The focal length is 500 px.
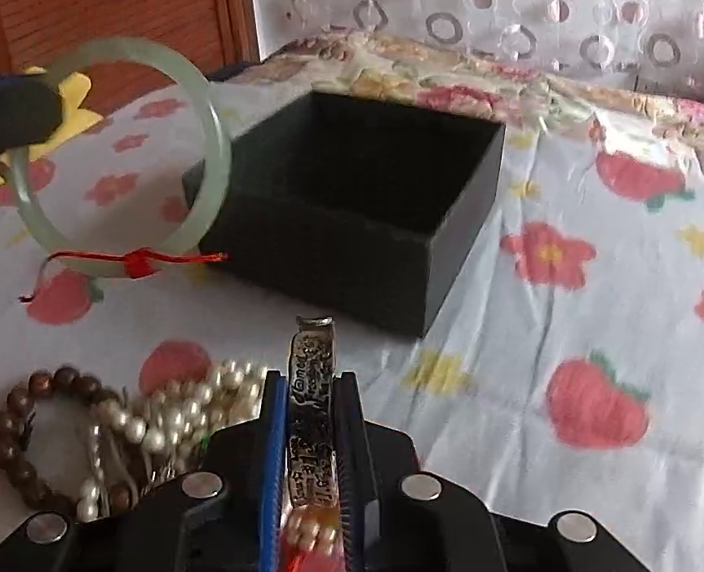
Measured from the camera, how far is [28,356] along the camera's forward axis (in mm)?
221

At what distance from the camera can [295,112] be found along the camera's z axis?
0.965ft

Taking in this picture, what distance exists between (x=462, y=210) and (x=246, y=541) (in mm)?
174

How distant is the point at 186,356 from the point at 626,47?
2082 millimetres

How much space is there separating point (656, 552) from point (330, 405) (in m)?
0.14

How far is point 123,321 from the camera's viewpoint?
0.24 meters

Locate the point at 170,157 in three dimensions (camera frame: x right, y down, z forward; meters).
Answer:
(-0.143, -0.102, 0.373)

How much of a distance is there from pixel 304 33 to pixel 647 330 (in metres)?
2.28

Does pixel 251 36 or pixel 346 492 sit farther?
pixel 251 36

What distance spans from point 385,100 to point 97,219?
0.21 m

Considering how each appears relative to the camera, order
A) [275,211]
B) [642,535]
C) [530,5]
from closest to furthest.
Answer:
[642,535] < [275,211] < [530,5]

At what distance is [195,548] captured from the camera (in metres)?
0.07

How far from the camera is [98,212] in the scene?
1.040 ft

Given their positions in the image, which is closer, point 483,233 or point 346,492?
point 346,492

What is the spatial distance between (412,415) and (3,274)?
0.876 feet

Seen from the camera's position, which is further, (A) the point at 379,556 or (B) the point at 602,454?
(B) the point at 602,454

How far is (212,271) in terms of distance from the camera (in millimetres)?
266

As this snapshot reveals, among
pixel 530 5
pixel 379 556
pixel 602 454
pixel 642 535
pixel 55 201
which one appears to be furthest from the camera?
pixel 530 5

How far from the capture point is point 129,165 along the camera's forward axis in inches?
14.52

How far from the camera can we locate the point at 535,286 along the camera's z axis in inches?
9.79

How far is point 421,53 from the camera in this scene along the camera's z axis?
131.0 centimetres

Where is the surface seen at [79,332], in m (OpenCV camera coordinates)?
(-0.141, 0.026, 0.233)

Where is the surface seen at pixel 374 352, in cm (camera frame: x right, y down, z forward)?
(1.0, 2.9, 22.1)
